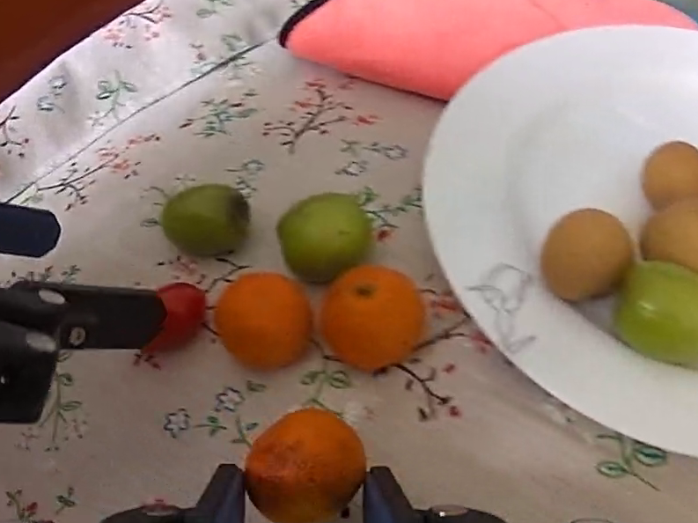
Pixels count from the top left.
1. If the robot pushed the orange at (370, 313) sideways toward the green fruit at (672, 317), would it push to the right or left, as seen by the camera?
Right
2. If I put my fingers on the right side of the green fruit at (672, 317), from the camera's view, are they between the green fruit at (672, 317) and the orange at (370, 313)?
No
